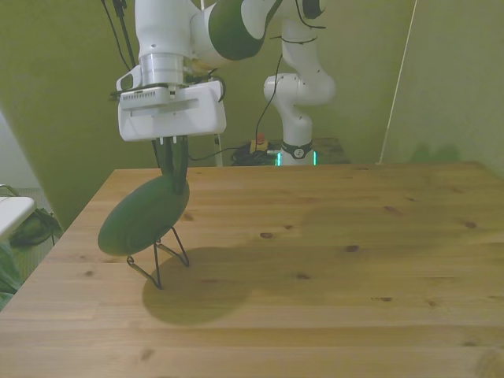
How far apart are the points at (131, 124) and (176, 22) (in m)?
0.18
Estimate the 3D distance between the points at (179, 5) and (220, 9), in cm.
7.0
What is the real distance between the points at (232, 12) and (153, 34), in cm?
12.7
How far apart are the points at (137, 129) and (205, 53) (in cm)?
17.7
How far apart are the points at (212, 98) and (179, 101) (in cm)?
6.2
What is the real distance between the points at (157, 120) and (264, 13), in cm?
26.2
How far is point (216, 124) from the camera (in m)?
0.48
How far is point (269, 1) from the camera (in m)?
0.55
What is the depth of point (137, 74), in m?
0.49
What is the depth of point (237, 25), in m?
0.47
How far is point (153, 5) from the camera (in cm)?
46.7
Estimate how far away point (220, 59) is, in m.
0.53
